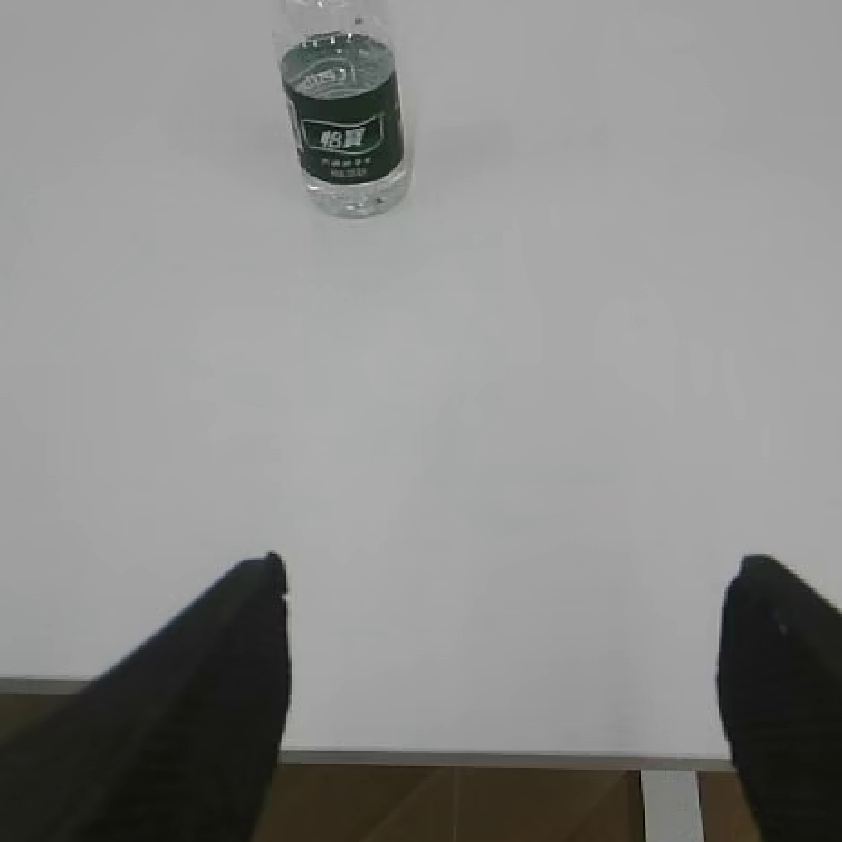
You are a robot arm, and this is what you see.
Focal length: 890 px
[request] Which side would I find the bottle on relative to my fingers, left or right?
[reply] Left.
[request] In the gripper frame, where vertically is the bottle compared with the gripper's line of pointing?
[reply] 1.6 centimetres up.
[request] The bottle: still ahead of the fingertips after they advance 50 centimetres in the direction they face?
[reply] No.
